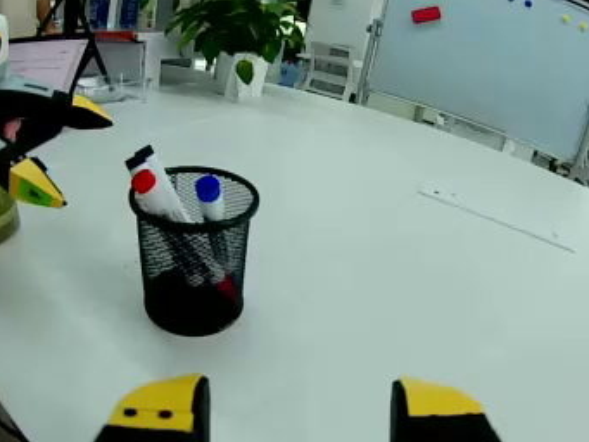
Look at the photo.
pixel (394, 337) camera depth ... 23.9cm
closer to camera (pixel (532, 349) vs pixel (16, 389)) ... pixel (16, 389)
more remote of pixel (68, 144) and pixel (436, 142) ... pixel (436, 142)
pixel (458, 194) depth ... 46.9cm
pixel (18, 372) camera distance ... 15.7cm
